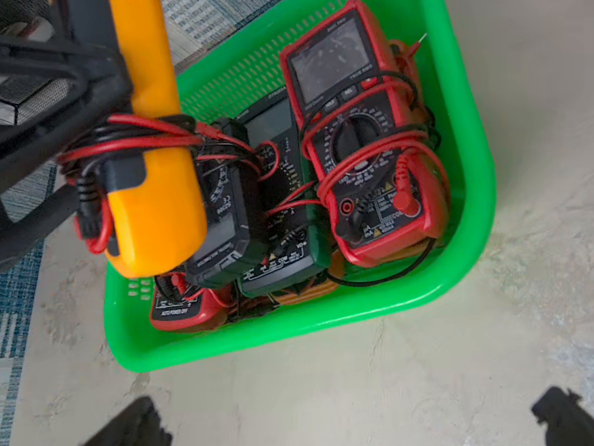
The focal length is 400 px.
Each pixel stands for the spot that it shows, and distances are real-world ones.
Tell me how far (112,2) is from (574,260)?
0.301 meters

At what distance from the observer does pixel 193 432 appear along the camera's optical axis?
0.454m

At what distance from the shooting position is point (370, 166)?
254 millimetres

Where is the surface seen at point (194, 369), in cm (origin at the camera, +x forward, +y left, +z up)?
(47.3, 10.9, -15.0)

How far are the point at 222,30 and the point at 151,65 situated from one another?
19.06 inches

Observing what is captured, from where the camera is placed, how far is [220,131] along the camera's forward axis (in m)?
0.316

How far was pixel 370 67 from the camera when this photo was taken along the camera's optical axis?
266mm

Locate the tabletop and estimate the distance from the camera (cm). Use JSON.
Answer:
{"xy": [586, 276], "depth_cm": 25.0}

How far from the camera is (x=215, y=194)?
31.0 centimetres

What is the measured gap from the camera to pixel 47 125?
14.3 centimetres

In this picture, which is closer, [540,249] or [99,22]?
[99,22]

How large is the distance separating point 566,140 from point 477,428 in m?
0.208

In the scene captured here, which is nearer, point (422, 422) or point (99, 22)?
point (99, 22)

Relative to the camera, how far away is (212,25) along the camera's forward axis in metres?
0.590

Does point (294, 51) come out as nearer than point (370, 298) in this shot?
No

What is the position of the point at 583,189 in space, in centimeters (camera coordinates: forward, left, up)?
(26.0, -20.7, 2.3)

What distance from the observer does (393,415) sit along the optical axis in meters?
0.318

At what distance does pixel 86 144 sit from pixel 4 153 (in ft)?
0.085
